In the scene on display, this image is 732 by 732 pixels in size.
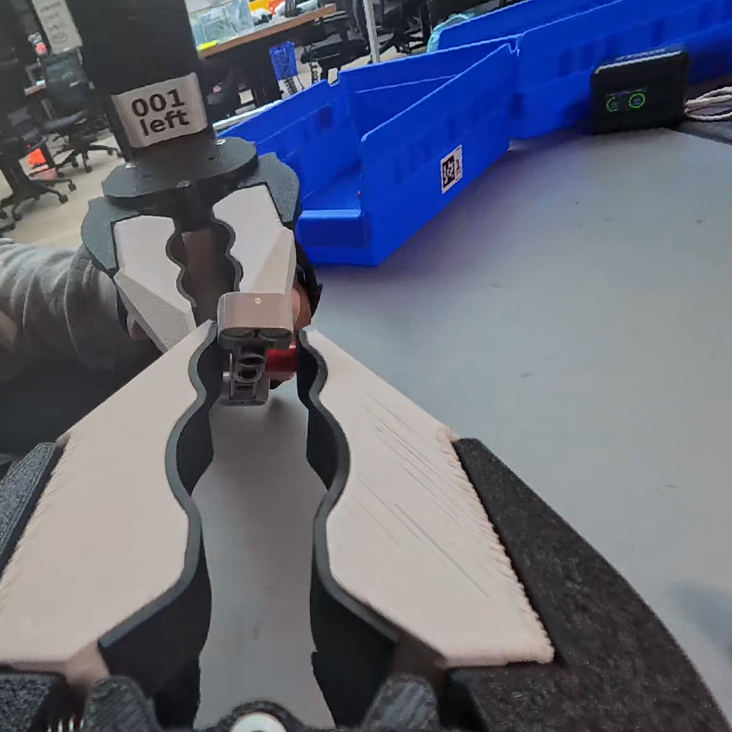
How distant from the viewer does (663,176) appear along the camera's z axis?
0.494 meters

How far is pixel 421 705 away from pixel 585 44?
672 mm

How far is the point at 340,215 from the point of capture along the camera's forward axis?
43.8cm

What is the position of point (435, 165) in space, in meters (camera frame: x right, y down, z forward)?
(0.050, -0.168, 0.501)

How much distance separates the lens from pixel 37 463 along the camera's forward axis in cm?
8.1

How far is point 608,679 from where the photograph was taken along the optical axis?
66 mm

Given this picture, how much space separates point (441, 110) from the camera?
1.579 ft

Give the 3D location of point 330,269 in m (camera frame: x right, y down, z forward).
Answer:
(-0.037, -0.082, 0.483)

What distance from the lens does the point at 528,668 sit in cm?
6.6

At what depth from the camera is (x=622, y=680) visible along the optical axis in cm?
6.6

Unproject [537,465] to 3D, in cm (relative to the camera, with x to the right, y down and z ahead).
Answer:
(7.1, 4.5, 26.5)

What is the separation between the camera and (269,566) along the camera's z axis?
23.8cm

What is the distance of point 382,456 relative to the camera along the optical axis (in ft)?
0.307
